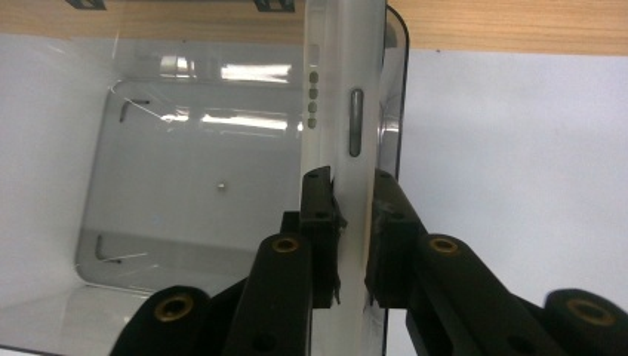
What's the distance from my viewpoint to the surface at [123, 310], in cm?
That's 24 cm.
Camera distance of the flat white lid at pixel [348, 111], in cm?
It's roughly 8 cm from the lens.
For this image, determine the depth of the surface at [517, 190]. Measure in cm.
The depth is 22 cm.
